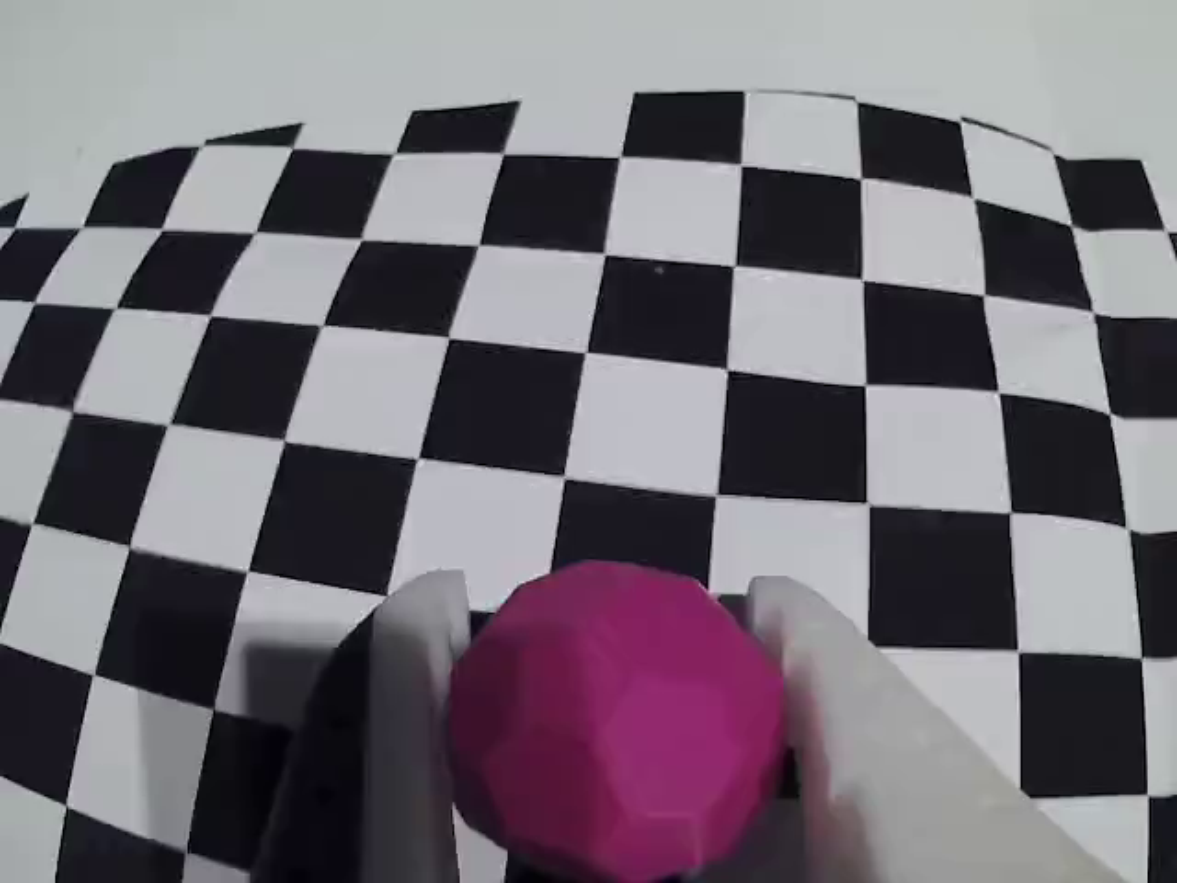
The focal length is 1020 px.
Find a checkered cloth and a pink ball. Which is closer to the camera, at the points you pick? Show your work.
Checkered cloth: pixel (843, 344), depth ≈ 14.5 cm
Pink ball: pixel (615, 734), depth ≈ 8.2 cm
Depths: 8.2 < 14.5
Closer: pink ball
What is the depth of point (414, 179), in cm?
16.2
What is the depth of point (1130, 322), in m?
0.15
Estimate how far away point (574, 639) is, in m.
0.09
